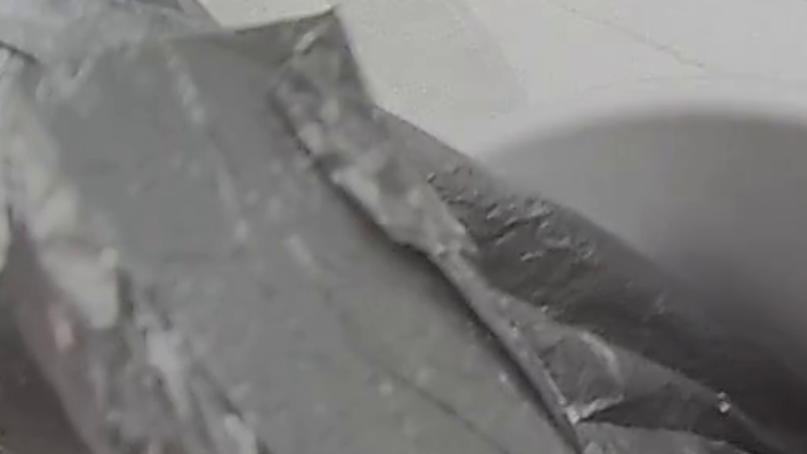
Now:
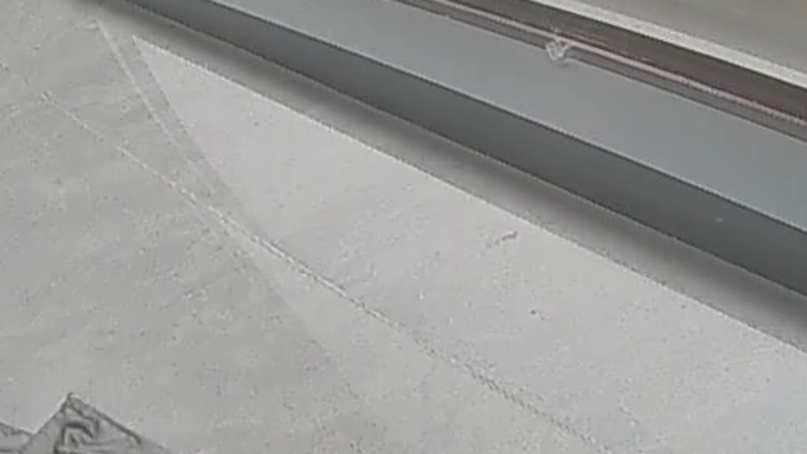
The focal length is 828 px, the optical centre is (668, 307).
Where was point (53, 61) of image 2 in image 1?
out of view
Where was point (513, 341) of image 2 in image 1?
out of view
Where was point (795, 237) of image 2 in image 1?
out of view
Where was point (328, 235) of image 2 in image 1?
[654, 12]
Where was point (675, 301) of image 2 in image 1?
out of view
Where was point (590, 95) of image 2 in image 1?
out of view
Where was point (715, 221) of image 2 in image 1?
out of view
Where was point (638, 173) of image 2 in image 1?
out of view
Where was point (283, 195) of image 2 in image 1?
out of view
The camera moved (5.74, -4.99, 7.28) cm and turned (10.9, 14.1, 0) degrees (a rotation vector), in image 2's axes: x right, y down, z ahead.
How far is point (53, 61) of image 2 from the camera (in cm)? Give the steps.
Same point in image 1: out of view, so can't triangulate
Depth ≈ 61.7 cm
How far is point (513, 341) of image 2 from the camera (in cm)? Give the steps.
Same point in image 1: out of view, so can't triangulate
Depth ≈ 40.6 cm
